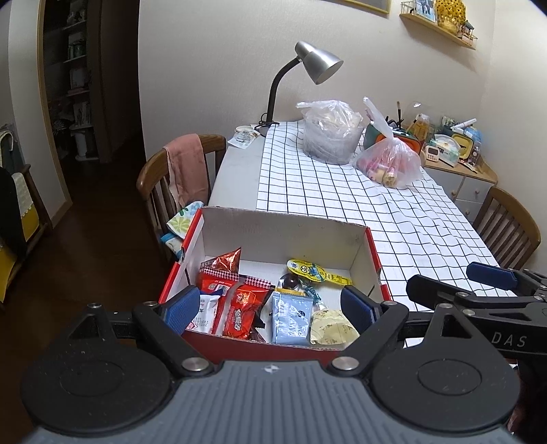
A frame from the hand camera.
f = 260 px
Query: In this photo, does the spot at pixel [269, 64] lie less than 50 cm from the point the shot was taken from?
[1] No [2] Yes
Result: 1
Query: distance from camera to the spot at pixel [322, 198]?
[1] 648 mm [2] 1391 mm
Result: 1
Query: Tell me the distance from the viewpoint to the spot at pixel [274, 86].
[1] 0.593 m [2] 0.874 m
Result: 2
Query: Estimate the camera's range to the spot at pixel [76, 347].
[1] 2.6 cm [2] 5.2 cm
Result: 2
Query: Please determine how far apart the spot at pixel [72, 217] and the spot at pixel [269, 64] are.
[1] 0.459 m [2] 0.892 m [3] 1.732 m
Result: 3
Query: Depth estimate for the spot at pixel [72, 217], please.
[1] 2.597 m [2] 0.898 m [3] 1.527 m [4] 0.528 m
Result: 3
